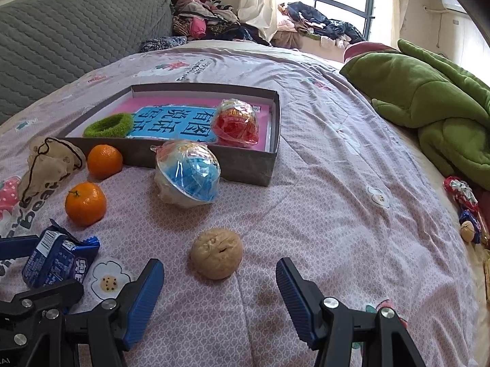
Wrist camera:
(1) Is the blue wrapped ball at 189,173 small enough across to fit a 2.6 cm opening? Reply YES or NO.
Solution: NO
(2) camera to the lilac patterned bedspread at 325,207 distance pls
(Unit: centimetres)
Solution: around 17.9 cm
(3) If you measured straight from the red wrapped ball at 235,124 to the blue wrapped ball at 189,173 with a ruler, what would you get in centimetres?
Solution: around 9.4 cm
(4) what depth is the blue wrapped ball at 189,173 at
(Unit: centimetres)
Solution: around 13.9 cm
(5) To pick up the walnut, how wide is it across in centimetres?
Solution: around 3.2 cm
